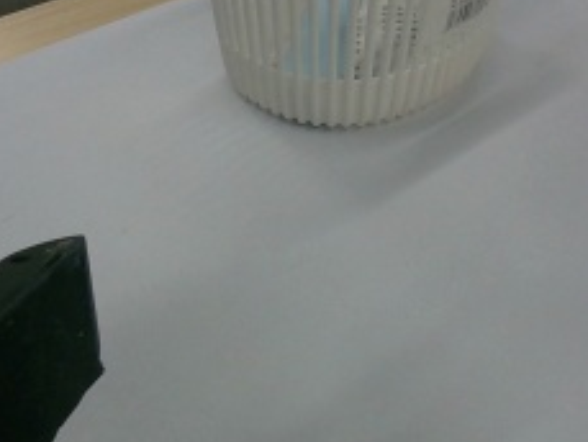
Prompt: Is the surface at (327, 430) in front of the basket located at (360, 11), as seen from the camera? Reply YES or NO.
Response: YES

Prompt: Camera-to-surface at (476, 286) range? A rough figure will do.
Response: about 208 millimeters

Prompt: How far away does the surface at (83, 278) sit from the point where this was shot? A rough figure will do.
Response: about 89 millimeters

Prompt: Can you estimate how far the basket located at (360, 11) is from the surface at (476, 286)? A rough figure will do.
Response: about 115 millimeters

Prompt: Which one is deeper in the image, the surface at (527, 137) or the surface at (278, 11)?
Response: the surface at (527, 137)

